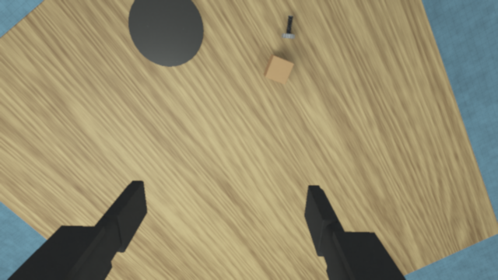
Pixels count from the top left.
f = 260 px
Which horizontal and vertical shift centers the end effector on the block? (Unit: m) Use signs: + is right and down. [+0.06, -0.06]
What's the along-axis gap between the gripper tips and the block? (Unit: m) 0.23
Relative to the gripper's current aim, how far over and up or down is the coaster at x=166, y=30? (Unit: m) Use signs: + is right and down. [-0.10, -0.11]
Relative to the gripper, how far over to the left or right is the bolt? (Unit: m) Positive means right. +0.07
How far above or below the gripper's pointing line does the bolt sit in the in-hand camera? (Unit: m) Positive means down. -0.11
